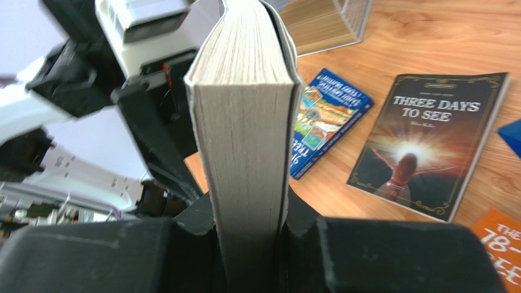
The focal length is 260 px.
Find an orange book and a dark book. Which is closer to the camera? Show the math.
Orange book: at (496, 228), depth ~ 27.6 cm
Dark book: at (415, 166), depth ~ 36.5 cm
Compare the depths: 27.6 < 36.5
Closer: orange book
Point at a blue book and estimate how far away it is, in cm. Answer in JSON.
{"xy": [335, 104], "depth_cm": 48.6}
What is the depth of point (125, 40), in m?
0.17
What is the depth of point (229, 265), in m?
0.08
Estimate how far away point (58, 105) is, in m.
0.28
